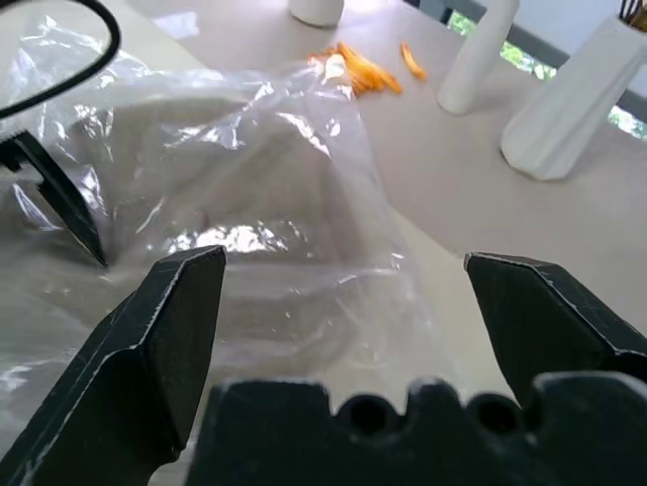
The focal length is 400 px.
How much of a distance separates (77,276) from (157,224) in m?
0.049

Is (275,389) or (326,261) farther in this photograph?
(326,261)

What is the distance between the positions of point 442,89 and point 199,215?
285 millimetres

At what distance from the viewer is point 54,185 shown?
0.215 metres

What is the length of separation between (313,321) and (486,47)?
0.313m

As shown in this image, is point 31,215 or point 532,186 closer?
point 31,215

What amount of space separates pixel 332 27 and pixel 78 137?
13.22 inches

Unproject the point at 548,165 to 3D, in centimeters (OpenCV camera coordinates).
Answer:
(20.6, -6.6, 35.0)

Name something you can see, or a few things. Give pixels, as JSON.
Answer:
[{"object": "bag", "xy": [254, 203]}]

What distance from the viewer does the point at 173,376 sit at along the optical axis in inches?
2.54

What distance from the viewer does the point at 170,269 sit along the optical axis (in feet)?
0.243

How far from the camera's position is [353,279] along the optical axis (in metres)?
0.220

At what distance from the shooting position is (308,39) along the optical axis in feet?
1.414

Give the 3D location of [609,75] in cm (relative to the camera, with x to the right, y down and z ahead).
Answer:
(24.7, -13.9, 33.1)

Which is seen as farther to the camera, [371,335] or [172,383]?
[371,335]

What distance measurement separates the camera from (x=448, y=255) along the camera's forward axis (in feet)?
0.835

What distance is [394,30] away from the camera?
1.604 ft

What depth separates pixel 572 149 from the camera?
364 mm
